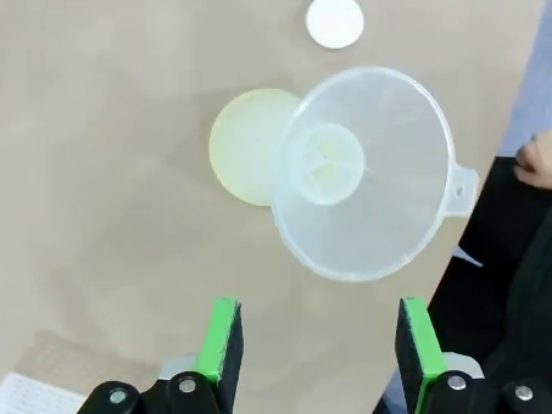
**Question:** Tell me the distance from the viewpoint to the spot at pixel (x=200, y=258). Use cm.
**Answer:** 40.4 centimeters

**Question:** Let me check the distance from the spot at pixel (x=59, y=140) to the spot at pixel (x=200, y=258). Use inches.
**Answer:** 6.6 inches

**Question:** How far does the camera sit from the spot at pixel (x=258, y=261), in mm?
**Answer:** 418 millimeters

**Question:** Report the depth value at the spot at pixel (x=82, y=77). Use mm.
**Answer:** 349 millimeters

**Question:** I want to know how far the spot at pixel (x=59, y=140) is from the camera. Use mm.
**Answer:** 354 millimeters

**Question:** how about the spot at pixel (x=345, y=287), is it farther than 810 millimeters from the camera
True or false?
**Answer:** false

